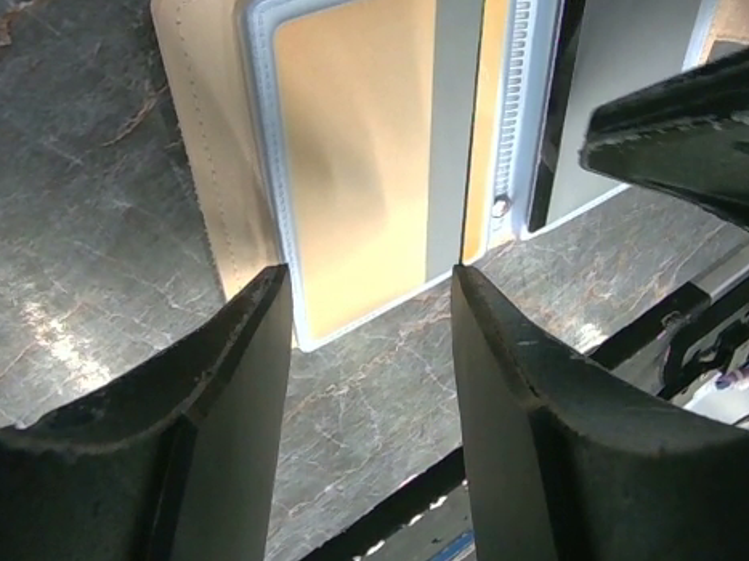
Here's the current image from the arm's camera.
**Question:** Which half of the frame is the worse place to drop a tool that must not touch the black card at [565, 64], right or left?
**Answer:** Right.

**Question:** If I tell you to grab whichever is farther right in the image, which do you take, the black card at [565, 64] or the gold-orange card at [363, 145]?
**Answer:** The black card.

